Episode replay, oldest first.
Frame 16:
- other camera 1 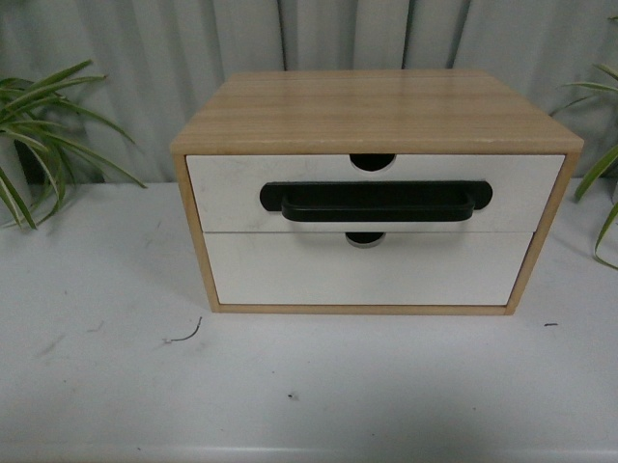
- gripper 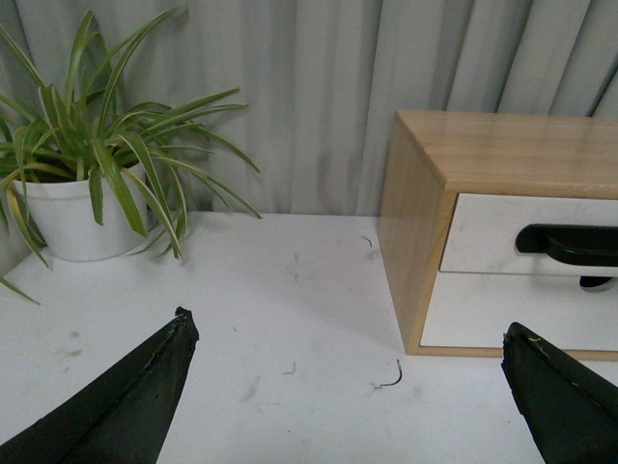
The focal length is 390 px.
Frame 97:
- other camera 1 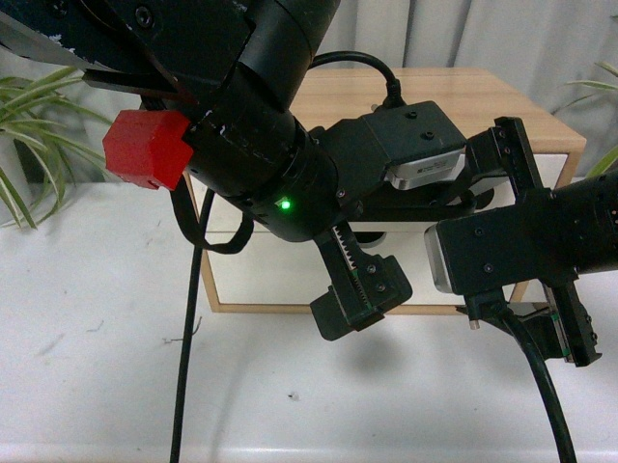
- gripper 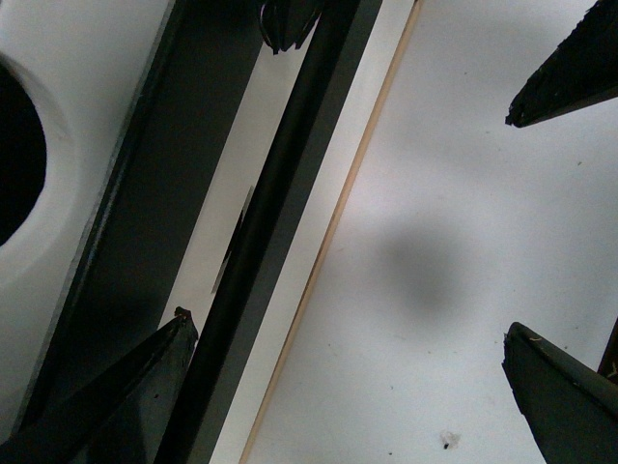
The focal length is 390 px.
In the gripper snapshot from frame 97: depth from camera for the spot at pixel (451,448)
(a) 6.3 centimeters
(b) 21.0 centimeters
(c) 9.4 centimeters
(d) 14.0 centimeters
(b)

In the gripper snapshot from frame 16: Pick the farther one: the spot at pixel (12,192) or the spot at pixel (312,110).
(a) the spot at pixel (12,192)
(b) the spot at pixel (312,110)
(b)

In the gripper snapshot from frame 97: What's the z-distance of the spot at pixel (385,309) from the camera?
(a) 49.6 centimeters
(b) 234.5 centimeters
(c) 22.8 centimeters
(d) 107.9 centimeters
(c)

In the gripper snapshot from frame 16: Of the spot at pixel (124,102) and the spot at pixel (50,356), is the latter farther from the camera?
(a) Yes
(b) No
(b)

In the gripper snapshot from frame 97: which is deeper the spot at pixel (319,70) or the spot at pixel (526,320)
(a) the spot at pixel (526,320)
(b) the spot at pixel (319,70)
(a)

